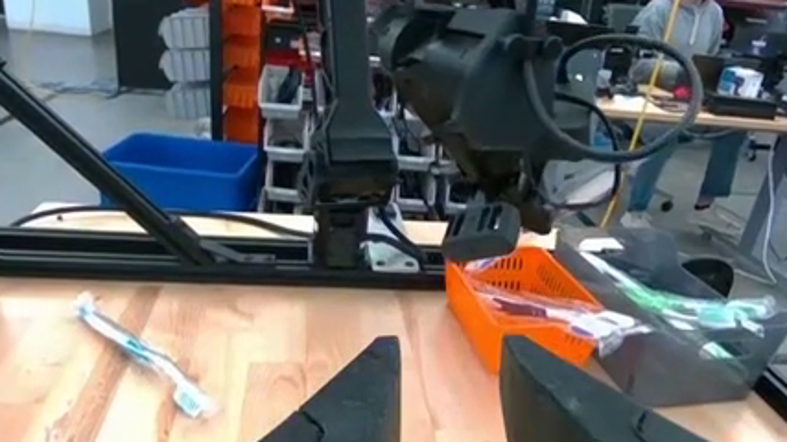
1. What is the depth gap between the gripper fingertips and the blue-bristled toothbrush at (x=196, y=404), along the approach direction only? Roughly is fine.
27 centimeters
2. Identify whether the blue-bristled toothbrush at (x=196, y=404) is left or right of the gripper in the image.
Left
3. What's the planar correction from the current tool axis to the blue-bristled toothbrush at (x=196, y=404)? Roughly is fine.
Left 15 centimeters / down 20 centimeters
